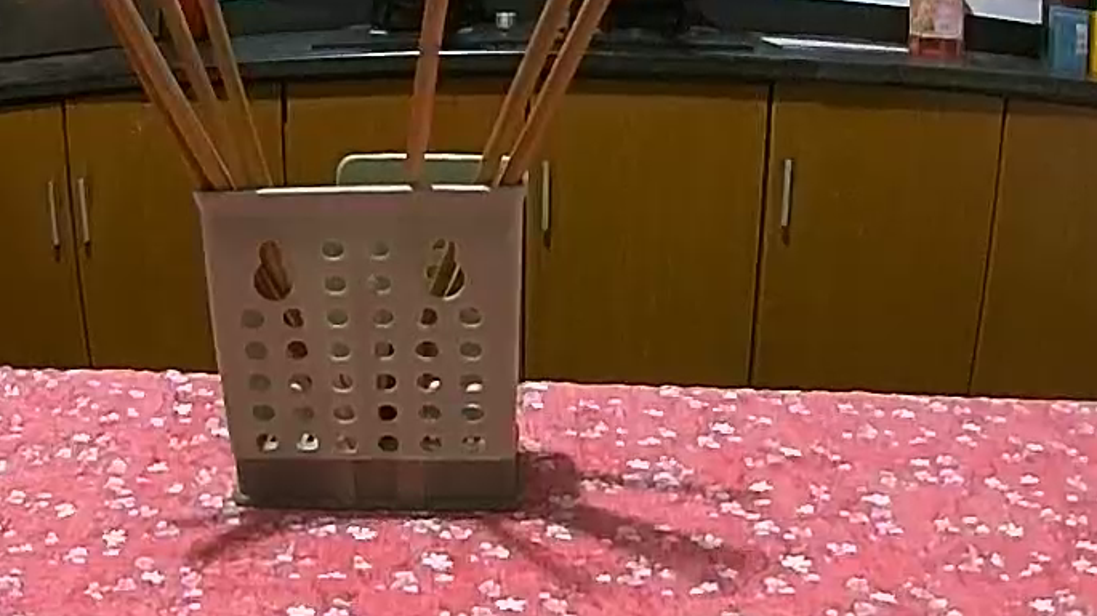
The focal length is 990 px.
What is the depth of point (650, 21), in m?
1.682
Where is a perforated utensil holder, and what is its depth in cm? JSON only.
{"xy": [367, 314], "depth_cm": 39.4}
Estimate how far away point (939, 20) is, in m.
1.878
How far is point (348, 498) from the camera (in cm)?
42.8
